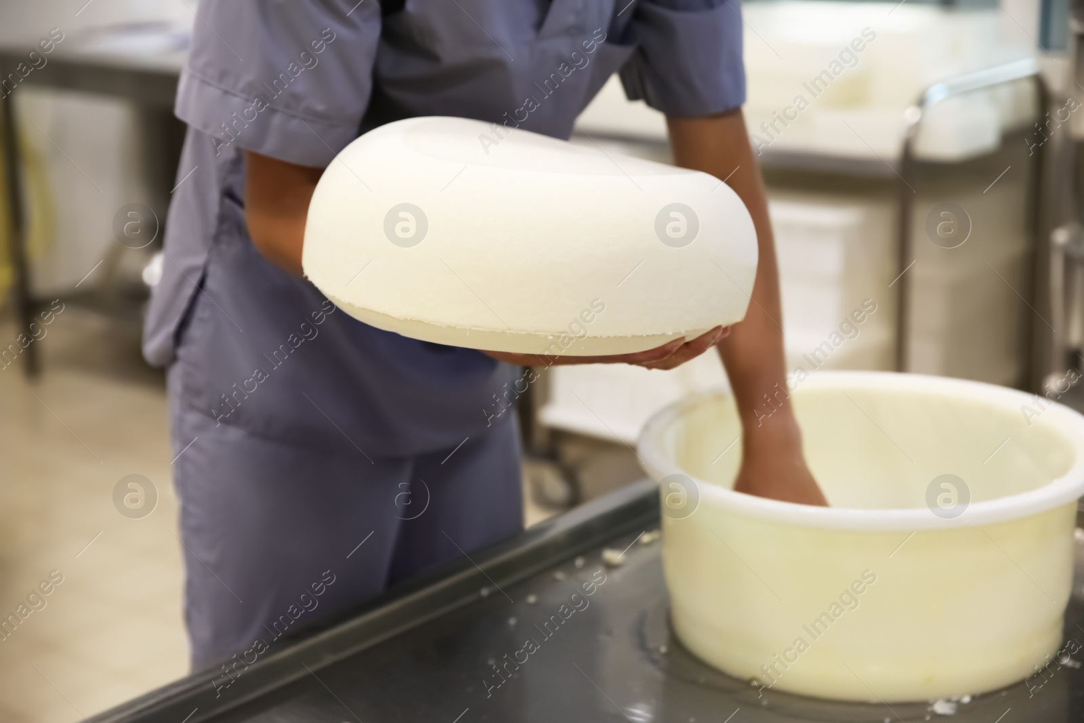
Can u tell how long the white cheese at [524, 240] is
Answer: about 0.32 metres
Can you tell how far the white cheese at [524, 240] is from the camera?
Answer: about 1.21 metres
